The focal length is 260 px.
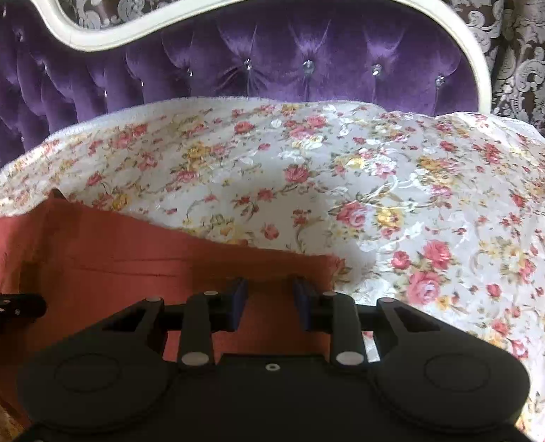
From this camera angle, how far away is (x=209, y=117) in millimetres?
327

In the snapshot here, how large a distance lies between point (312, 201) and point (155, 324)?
0.556ft

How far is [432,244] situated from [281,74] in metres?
0.299

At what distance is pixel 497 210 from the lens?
0.190m

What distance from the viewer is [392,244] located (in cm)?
18.2

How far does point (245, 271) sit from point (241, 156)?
141 millimetres

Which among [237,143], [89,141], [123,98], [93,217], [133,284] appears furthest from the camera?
[123,98]

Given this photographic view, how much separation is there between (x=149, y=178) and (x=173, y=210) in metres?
0.065

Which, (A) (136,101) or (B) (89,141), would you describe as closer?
(B) (89,141)

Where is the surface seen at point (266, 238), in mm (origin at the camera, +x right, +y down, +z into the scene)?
(-5, 13, 196)

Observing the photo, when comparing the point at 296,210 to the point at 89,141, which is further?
the point at 89,141

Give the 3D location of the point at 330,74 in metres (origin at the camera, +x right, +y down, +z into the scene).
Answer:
(0.083, -0.209, 0.322)

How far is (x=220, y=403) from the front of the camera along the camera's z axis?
42 millimetres

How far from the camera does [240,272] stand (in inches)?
6.66

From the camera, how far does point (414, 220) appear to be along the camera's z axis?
0.635 ft

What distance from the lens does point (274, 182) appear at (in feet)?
0.771

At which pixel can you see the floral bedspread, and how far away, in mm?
[412, 202], 207 mm

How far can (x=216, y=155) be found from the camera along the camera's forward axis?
0.889ft
